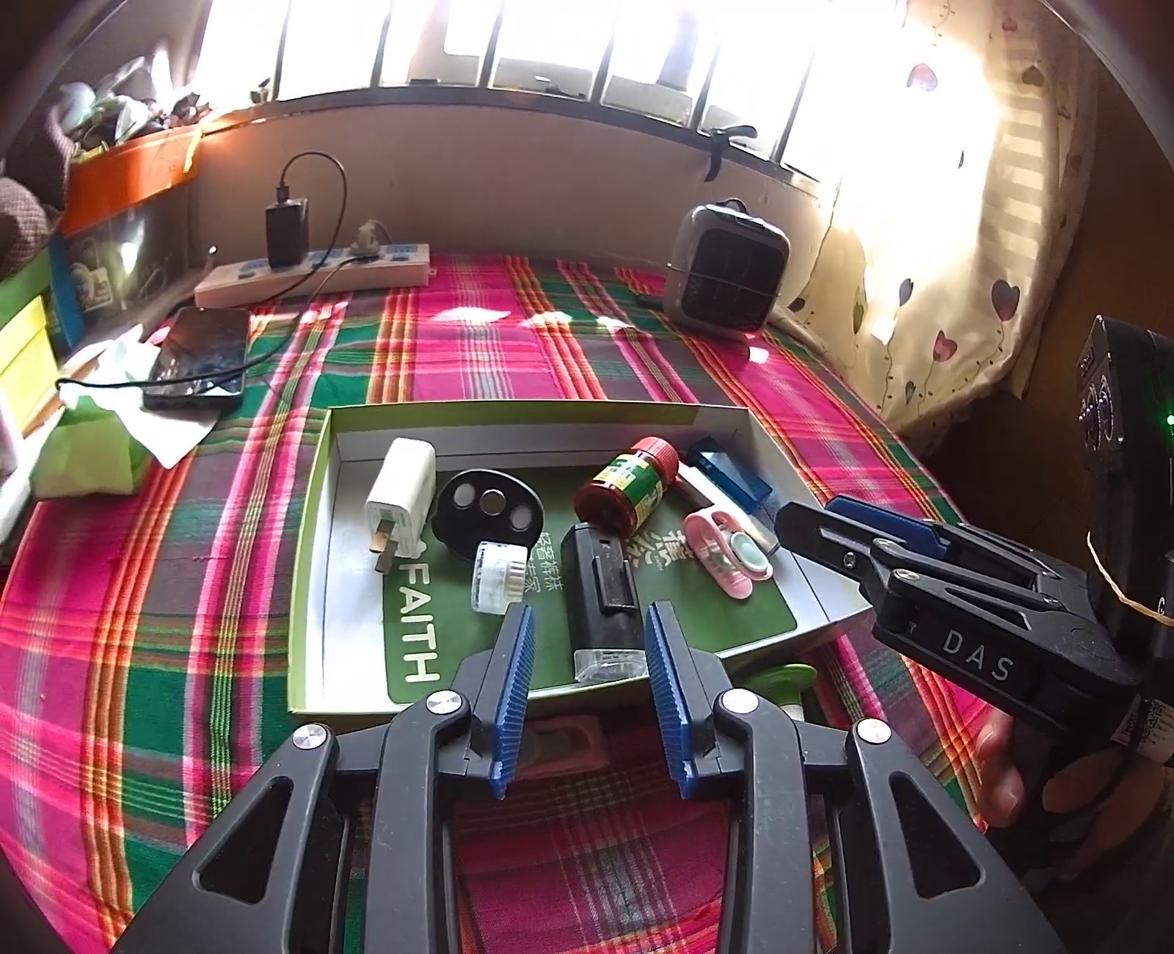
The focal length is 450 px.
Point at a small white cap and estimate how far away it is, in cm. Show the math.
Pixel: (499, 577)
Edges: (494, 614), (503, 544)
Size in pixels = √((503 - 494)² + (614 - 544)²) = 71 px
Actual size ≈ 2.6 cm
Depth = focal length · actual size / size in pixels = 450 · 2.6 / 71 = 16.5 cm
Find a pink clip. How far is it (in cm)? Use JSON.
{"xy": [726, 553], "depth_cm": 20.3}
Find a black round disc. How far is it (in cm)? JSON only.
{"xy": [487, 509], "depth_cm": 18.2}
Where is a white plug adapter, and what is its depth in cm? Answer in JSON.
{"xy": [400, 495], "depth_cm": 16.4}
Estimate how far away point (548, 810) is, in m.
0.129
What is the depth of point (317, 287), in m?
0.345
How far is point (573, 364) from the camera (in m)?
0.332
